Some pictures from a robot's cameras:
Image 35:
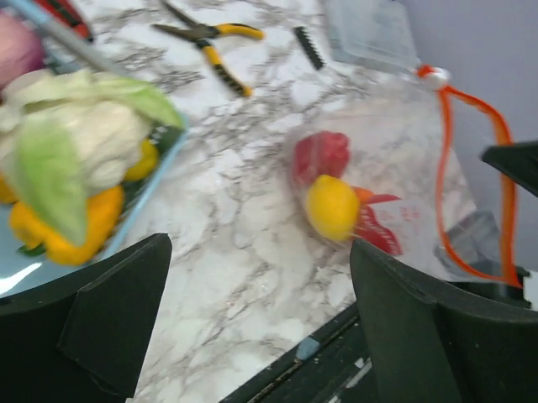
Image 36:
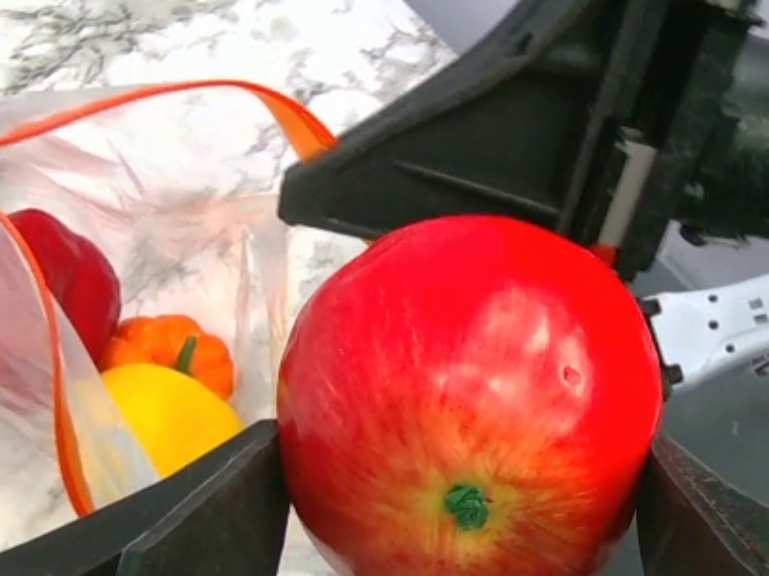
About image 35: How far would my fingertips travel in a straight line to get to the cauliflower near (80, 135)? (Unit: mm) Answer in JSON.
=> {"estimate_mm": 147}
